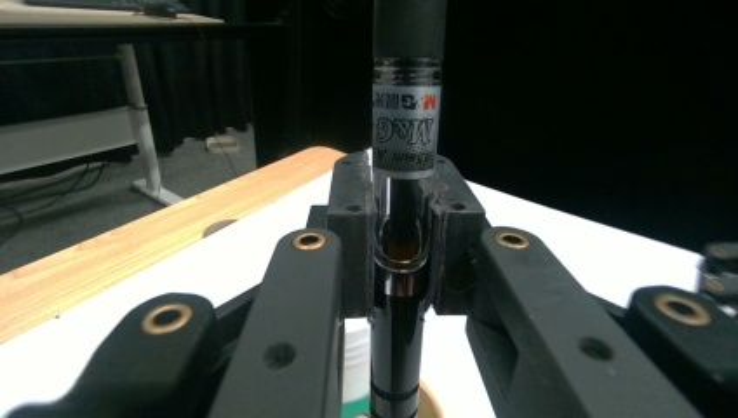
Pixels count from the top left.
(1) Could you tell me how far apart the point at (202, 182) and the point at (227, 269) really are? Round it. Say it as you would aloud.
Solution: One hundred sixty-six centimetres.
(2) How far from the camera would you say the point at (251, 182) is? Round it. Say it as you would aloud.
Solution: Forty-seven centimetres.
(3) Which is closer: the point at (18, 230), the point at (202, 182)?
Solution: The point at (18, 230).
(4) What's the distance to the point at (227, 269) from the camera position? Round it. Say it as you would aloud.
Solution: Thirty centimetres.
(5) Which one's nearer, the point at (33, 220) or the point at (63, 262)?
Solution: The point at (63, 262).
